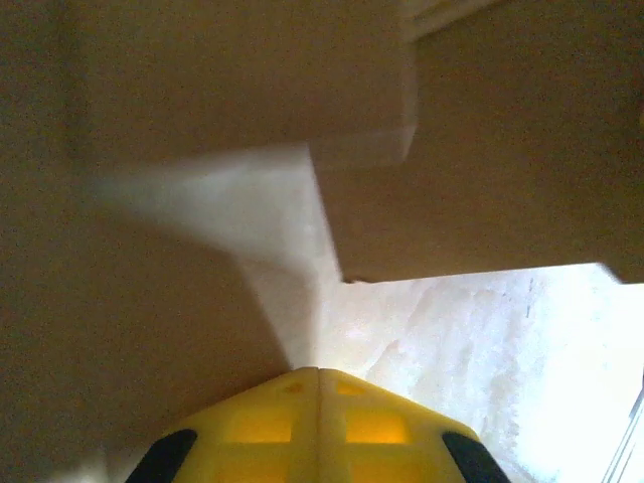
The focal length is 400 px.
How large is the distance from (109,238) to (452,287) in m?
0.124

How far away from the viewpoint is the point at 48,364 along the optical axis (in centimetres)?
6.8

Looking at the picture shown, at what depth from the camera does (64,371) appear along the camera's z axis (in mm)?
70

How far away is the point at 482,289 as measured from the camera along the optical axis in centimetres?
17.1

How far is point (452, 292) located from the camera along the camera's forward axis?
154 millimetres

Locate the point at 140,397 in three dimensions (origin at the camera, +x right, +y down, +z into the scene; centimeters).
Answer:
(-3.5, 3.1, 7.9)

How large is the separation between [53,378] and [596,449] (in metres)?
0.413

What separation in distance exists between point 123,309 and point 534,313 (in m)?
0.209

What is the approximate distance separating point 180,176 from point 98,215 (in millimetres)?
17

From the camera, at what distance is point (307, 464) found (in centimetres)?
5.6

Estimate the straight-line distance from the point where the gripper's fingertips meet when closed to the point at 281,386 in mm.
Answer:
16

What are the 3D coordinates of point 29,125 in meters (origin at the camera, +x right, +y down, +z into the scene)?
(-0.046, -0.019, 0.063)

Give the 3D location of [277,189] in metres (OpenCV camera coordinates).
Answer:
(-0.009, -0.013, 0.096)

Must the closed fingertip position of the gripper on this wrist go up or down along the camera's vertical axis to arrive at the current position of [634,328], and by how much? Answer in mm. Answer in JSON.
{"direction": "down", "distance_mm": 49}

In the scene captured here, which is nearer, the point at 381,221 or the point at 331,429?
the point at 331,429

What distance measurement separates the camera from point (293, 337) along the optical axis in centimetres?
10.4

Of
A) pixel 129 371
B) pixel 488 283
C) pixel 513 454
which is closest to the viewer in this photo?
pixel 129 371

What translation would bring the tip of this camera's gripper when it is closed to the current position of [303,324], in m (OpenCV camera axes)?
(-0.004, -0.013, 0.012)

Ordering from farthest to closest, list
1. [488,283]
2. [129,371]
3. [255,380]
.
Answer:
1. [488,283]
2. [255,380]
3. [129,371]

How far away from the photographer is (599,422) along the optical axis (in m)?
0.330

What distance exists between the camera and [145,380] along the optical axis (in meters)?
0.079

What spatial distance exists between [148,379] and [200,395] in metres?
0.013

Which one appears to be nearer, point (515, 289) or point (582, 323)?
point (515, 289)

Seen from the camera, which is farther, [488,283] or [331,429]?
[488,283]

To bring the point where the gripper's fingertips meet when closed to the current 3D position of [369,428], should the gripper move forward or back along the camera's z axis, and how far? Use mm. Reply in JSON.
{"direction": "back", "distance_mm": 21}

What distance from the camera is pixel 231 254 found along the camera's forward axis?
9.0 cm

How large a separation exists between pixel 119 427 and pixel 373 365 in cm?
7.6
